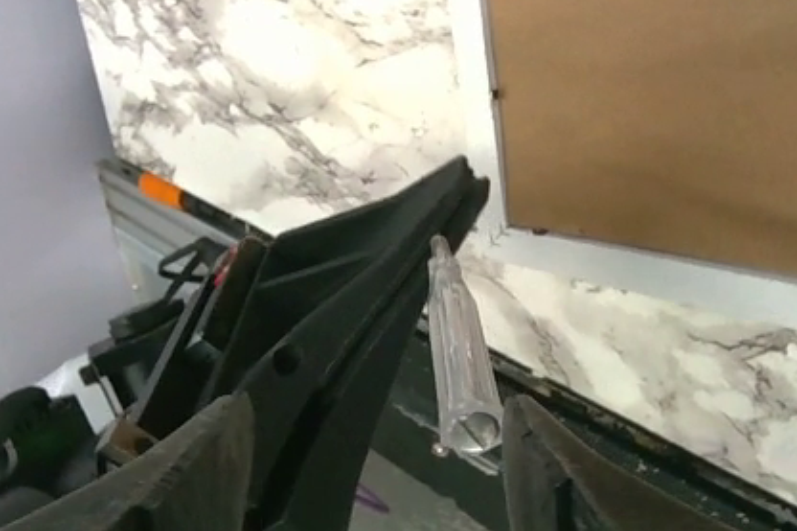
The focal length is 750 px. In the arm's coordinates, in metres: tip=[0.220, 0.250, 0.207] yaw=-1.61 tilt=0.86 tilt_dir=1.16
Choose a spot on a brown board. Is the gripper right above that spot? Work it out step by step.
Brown board: pixel (753, 37)
Spot straight below the gripper: (775, 167)
Error right in the image: about -0.016 m
Error up in the image: about 0.039 m
Image right, in the arm's axes = (cos(yaw), sin(yaw)) = (cos(-1.61), sin(-1.61)) = (-0.039, -0.999)
Image up, in the arm's axes = (-sin(yaw), cos(yaw)) = (0.999, -0.039)
Move = error right * image right + error up * image up = -0.016 * (-0.039, -0.999) + 0.039 * (0.999, -0.039) = (0.040, 0.014) m
Goal = tip + move = (0.220, 0.250) + (0.040, 0.014) = (0.260, 0.264) m
Length of the move = sqrt(0.040^2 + 0.014^2) = 0.042 m
Lined up (within 0.02 m)? 0.042 >= 0.02, so no
